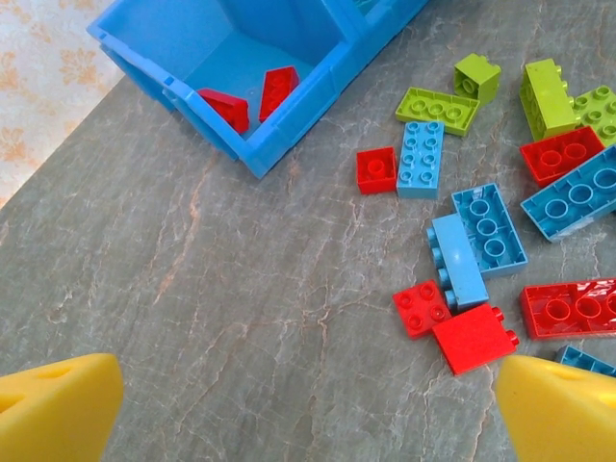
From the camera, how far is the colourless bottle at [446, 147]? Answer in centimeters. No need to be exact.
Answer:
I can't answer that: there isn't a colourless bottle in the photo.
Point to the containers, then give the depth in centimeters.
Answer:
[289, 135], 34 cm
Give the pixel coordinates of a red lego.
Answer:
[421, 308]
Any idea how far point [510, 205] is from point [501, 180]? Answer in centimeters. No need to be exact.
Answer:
That's roughly 2 cm.
